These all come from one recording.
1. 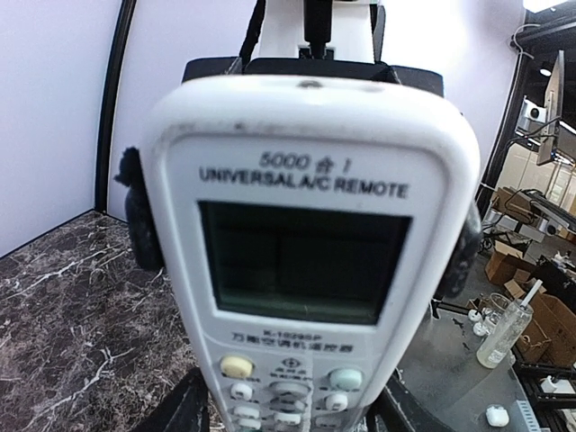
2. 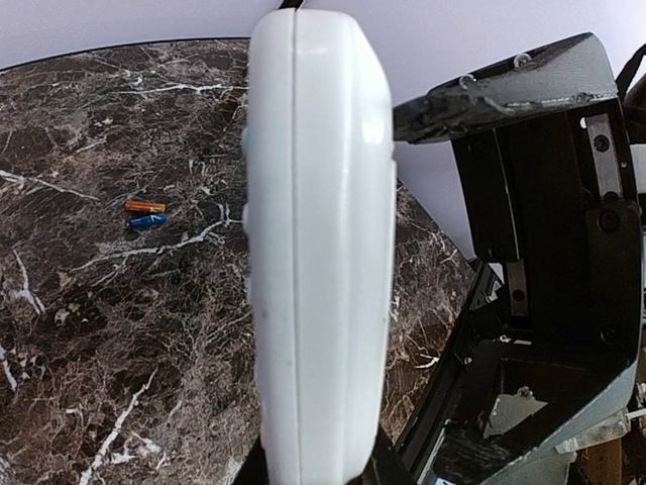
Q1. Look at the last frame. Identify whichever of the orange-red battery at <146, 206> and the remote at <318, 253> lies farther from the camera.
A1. the orange-red battery

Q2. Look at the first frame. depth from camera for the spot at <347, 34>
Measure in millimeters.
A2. 113 mm

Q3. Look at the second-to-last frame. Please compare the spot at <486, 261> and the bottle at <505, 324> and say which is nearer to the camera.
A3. the bottle at <505, 324>

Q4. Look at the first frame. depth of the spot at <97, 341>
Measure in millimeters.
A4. 413 mm

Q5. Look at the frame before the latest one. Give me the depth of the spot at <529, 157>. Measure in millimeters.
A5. 2790 mm

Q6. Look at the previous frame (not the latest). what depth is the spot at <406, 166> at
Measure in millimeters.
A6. 38 mm

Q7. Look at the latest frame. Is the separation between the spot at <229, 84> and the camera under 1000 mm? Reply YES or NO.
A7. YES

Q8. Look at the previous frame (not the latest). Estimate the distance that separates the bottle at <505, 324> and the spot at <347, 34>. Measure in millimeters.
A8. 703 mm

